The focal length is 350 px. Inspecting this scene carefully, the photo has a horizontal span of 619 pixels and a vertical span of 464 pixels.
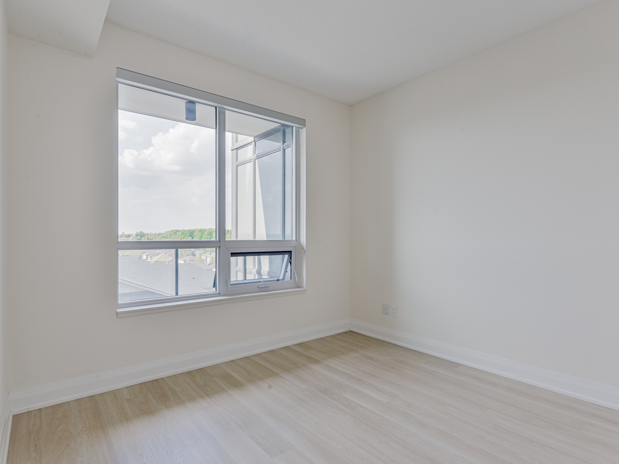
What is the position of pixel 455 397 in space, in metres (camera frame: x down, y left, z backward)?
(1.16, -1.02, -2.43)

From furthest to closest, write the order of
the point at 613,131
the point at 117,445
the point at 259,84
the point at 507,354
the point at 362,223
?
1. the point at 362,223
2. the point at 259,84
3. the point at 507,354
4. the point at 613,131
5. the point at 117,445

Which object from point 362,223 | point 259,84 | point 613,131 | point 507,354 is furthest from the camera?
point 362,223

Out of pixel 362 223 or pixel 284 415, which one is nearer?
pixel 284 415

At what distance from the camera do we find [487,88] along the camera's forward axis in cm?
296

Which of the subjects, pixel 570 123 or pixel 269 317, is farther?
pixel 269 317

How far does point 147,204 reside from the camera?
287cm

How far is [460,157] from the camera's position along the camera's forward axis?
3157 mm

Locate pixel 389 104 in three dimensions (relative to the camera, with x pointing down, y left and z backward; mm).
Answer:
(-1396, -877, -3818)

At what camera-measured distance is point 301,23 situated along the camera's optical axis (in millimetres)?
2661

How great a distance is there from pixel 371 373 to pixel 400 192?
1831 mm

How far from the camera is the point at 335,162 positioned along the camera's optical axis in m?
4.13

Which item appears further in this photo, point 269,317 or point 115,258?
point 269,317

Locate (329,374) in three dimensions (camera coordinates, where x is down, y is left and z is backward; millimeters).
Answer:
(1159, -163, -2842)

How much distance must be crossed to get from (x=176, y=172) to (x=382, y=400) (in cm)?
241

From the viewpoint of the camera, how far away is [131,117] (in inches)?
110

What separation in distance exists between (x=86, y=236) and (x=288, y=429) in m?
1.92

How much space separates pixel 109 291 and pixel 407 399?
7.45 ft

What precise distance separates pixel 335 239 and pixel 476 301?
1.69 meters

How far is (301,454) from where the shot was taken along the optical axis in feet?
6.00

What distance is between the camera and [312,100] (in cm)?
393

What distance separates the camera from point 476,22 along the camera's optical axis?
2.60 meters

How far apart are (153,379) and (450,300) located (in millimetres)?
2614
